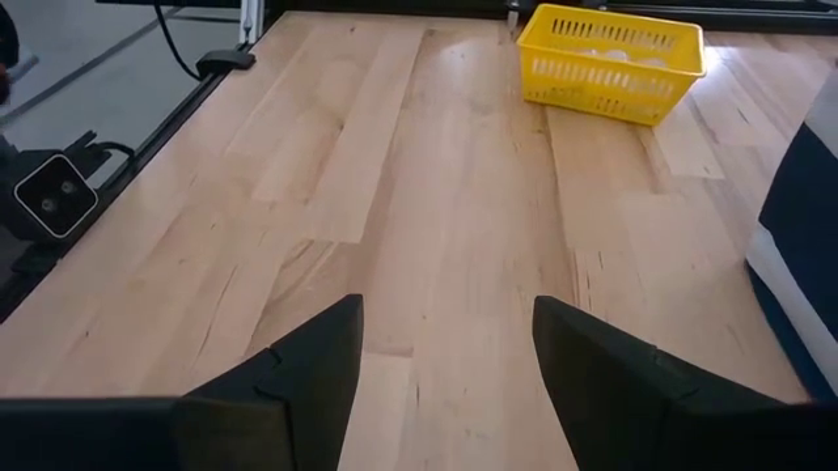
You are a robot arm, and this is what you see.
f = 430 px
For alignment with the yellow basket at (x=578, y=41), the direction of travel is right.
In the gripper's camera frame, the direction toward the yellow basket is up.
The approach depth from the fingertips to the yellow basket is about 39.2 centimetres.
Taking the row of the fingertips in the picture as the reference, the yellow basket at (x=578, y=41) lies above it.
